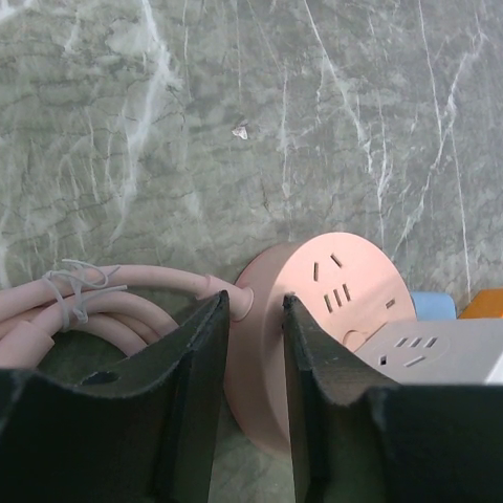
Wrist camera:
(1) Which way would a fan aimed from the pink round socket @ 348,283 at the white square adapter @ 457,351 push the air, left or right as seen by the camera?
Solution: right
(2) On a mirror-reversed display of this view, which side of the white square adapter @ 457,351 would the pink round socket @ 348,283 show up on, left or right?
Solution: right
